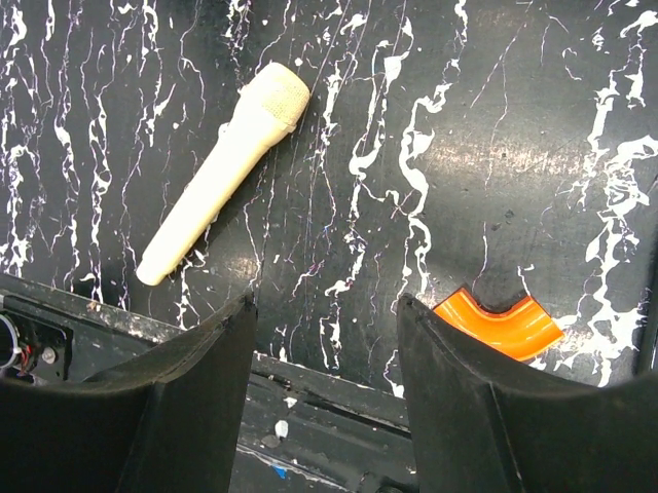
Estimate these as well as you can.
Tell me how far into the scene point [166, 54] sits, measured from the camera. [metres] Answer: 0.380 m
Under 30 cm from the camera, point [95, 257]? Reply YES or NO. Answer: NO
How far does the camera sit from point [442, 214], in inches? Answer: 11.8 in
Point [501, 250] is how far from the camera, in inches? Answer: 11.3 in
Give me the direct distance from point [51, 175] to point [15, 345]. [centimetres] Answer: 20.8 cm
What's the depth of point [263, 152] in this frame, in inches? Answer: 12.9 in
